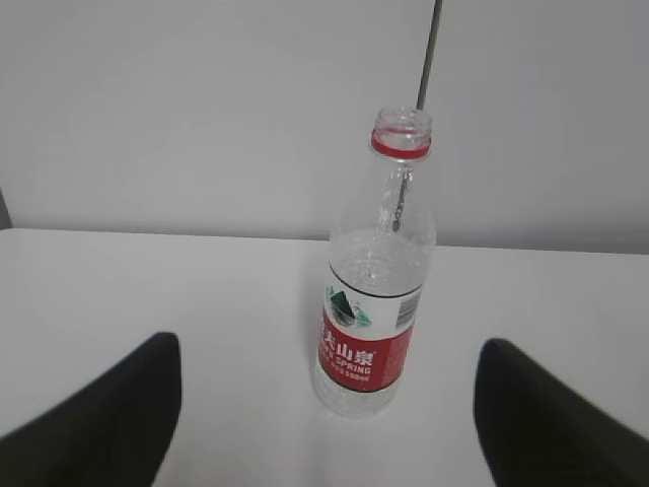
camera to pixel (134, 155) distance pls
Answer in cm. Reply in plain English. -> The z-distance from the camera to pixel (134, 155) is 49.9 centimetres.
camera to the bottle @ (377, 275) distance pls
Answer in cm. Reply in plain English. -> The z-distance from the camera to the bottle @ (377, 275) is 28.5 centimetres.
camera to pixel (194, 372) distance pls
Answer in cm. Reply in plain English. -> The z-distance from the camera to pixel (194, 372) is 38.4 centimetres.
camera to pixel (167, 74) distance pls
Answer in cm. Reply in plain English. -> The z-distance from the camera to pixel (167, 74) is 45.6 centimetres.
